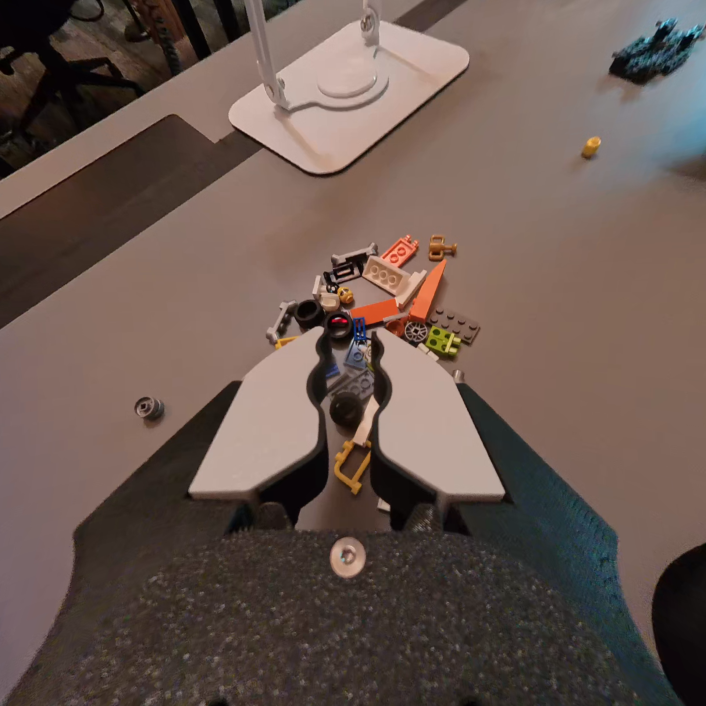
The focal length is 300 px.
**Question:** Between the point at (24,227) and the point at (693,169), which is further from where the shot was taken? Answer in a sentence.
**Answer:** Of the point at (693,169) and the point at (24,227), the one farther from the camera is the point at (24,227).

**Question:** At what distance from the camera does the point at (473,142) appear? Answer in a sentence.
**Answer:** In this image, the depth of the point at (473,142) is roughly 26.6 centimetres.

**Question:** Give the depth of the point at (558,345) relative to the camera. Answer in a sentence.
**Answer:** The distance from the camera to the point at (558,345) is 18.9 centimetres.

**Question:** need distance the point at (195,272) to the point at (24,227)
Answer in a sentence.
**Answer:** The actual distance between the point at (195,272) and the point at (24,227) is close to 20.4 centimetres.

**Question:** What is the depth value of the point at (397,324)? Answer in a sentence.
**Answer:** From the lens, the point at (397,324) is about 20.1 centimetres away.

